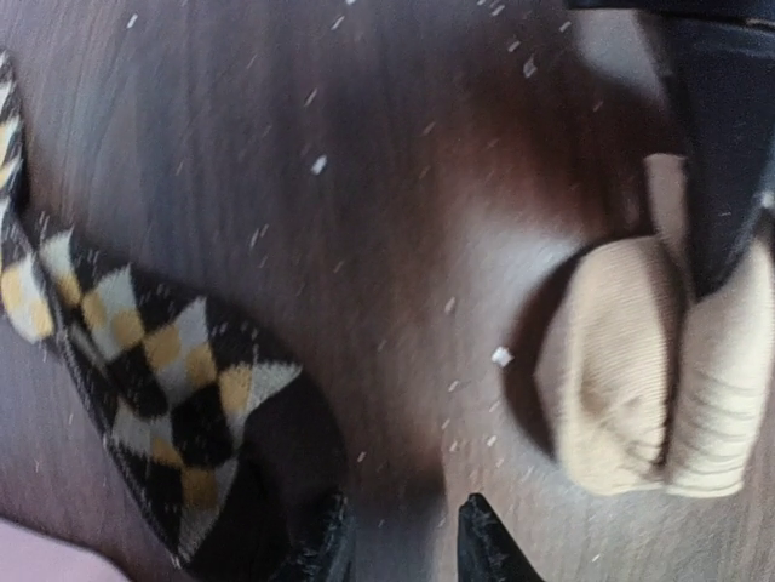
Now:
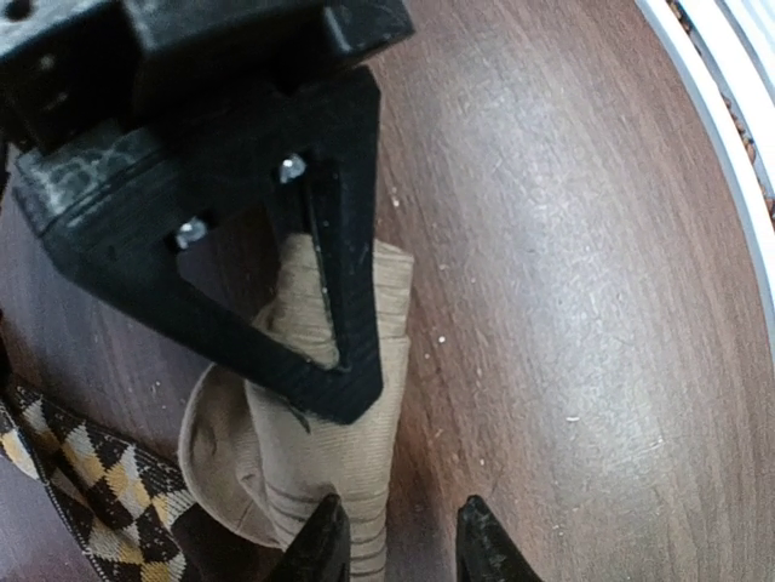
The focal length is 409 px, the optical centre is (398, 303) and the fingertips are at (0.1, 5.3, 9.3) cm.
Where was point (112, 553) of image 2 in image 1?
[143, 447]
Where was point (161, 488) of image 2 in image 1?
[244, 357]
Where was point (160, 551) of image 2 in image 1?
[202, 453]
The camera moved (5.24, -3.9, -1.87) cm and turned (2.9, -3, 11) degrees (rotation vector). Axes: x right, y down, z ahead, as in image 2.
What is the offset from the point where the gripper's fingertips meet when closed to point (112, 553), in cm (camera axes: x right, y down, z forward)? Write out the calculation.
Match in image 1: (143, 447)
Lens distortion: too large to triangulate
Estimated depth ≈ 10.1 cm
Right of the camera ≈ -10.1 cm
Down from the camera ≈ 8.8 cm
Offset = (right, down, depth) - fingertips = (-10.1, 8.8, 10.1) - (0.1, 5.3, 9.3) = (-10.2, 3.5, 0.8) cm
Between the fingers? no
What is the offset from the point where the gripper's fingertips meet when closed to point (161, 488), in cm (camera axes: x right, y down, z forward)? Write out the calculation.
Match in image 1: (244, 357)
Lens distortion: too large to triangulate
Estimated depth ≈ 11.8 cm
Right of the camera ≈ -8.4 cm
Down from the camera ≈ 6.5 cm
Offset = (right, down, depth) - fingertips = (-8.4, 6.5, 11.8) - (0.1, 5.3, 9.3) = (-8.5, 1.2, 2.5) cm
Between the fingers? no
